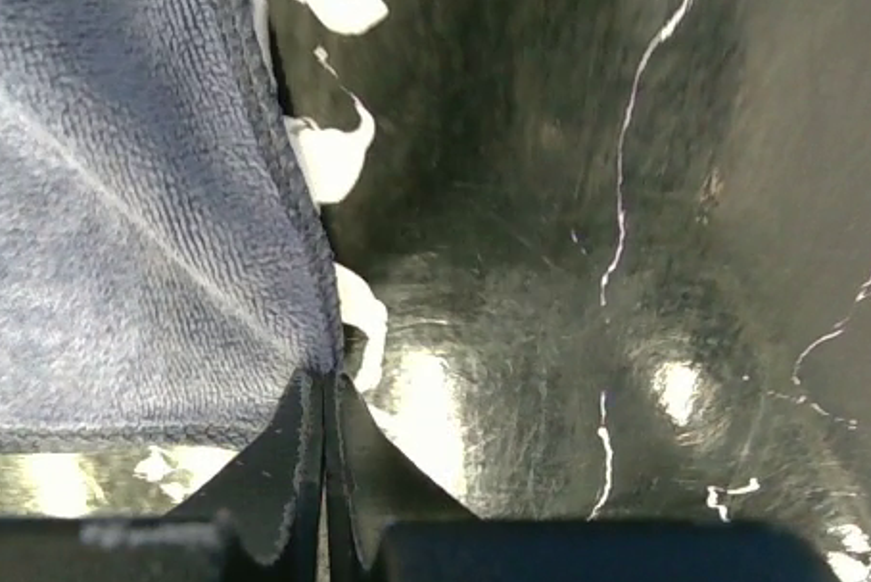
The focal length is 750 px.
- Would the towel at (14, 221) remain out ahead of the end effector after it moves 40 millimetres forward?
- No
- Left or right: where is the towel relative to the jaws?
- Going by the photo, left.
